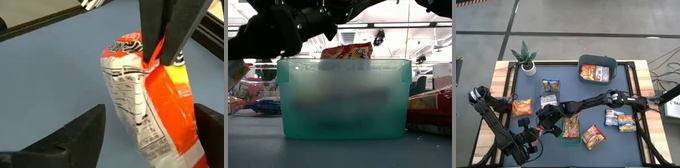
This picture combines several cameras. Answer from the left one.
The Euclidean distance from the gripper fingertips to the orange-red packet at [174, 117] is 31 mm.
